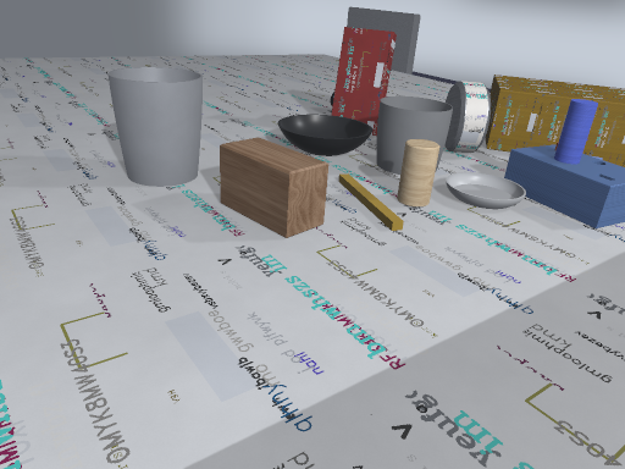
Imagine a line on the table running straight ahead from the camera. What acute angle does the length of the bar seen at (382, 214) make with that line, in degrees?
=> Roughly 21°
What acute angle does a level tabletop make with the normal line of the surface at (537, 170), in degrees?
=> Roughly 0°
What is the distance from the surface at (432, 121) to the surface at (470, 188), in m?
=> Roughly 0.08 m
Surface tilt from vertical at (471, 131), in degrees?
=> Roughly 9°
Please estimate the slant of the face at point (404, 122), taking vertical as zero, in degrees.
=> Roughly 1°
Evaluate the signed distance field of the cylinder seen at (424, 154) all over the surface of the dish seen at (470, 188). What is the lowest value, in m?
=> Roughly 0.02 m
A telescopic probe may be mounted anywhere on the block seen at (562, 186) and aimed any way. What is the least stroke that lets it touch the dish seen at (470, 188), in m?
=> Roughly 0.01 m
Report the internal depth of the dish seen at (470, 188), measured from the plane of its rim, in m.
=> Roughly 0.01 m
